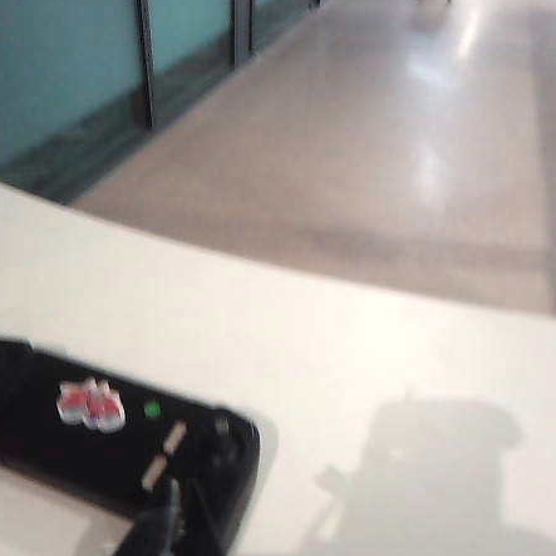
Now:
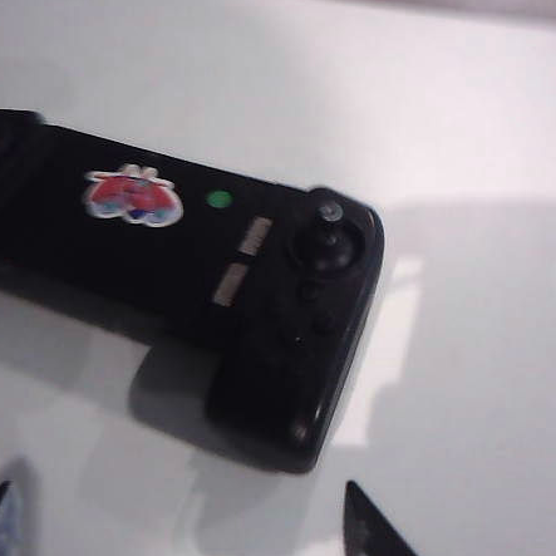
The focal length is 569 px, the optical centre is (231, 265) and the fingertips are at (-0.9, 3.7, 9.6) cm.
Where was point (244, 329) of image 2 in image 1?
[161, 507]
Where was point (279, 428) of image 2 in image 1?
out of view
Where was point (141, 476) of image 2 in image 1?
out of view
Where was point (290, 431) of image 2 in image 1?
out of view
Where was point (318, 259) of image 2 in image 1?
[214, 457]
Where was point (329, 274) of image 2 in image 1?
[221, 469]
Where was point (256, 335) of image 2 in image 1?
[168, 511]
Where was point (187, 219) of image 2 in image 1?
[127, 423]
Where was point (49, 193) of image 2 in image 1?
[31, 400]
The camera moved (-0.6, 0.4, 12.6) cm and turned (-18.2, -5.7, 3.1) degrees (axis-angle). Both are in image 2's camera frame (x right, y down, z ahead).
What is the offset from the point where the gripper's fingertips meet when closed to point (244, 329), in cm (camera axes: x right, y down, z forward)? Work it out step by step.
Same point in image 1: (161, 507)
Lens distortion: small
With the camera's turn undone = (161, 507) rotated by (18.2, 5.7, -3.1) degrees = (229, 314)
Parallax in x = 229 - 244 = -15 px
Pixels from centre = 229 - 231 = -2 px
Depth = (focal length * move right - pixels from centre * move ahead) / parallax = (569 * (-0.6) - (-2) * 12.6) / (-15) = (-341.4 - (-25.2)) / (-15) = -316.2 / (-15) = 21.1 cm
Right of the camera = (x - centre x) * depth / focal length = (244 - 231) * 21.1 / 569 = 0.5 cm
Down from the camera = (y - centre y) * depth / focal length = (329 - 265) * 21.1 / 569 = 2.4 cm
Offset = (right, down, depth) - fingertips = (0.5, 2.4, 21.1) - (-0.9, 3.7, 9.6) = (1.4, -1.3, 11.5) cm
Between the fingers? no
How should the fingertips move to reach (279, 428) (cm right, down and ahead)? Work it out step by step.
Same point in image 1: out of view, so can't triangulate
Estimated depth: about 18.1 cm
Right of the camera = (x - centre x) * depth / focal length = (279 - 231) * 18.1 / 569 = 1.5 cm
Down from the camera = (y - centre y) * depth / focal length = (428 - 265) * 18.1 / 569 = 5.2 cm
Offset = (right, down, depth) - fingertips = (1.5, 5.2, 18.1) - (-0.9, 3.7, 9.6) = (2.4, 1.5, 8.5) cm
Between the fingers? no
